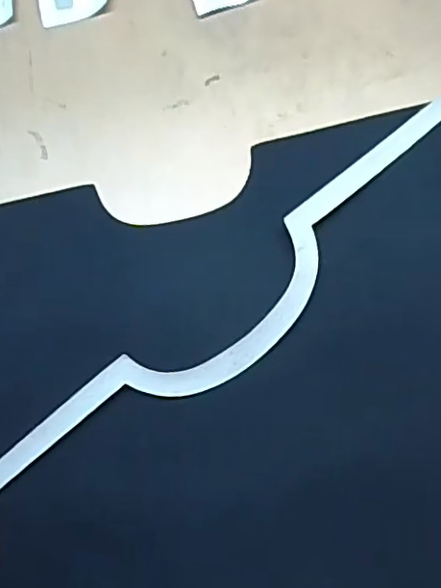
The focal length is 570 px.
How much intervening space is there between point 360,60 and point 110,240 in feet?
0.695

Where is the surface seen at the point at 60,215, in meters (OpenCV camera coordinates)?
(-0.110, -0.052, 0.396)

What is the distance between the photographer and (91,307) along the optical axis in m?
0.375

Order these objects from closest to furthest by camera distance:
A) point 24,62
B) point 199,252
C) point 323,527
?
1. point 323,527
2. point 199,252
3. point 24,62

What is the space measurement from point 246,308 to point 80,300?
111 millimetres

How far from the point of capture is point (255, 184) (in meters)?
0.388

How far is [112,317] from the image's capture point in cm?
37.1

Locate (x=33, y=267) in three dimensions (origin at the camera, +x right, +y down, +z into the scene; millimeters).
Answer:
(-127, -16, 388)

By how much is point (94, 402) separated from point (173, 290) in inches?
3.46

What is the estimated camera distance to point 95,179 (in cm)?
39.8

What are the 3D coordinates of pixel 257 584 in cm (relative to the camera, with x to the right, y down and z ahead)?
(2.2, 17.5, 32.3)

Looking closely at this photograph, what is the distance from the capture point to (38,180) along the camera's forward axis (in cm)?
40.2

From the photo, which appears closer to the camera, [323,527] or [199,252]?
[323,527]

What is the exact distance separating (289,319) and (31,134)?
0.727 ft

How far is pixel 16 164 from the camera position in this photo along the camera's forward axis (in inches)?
15.89

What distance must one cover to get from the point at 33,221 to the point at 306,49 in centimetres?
22.3

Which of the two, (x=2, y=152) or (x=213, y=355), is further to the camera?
(x=2, y=152)

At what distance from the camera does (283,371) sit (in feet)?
1.161

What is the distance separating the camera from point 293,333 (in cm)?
35.6

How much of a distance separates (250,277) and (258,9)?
0.635 ft

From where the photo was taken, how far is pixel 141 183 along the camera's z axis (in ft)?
1.292

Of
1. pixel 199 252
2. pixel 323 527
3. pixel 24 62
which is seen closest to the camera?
pixel 323 527
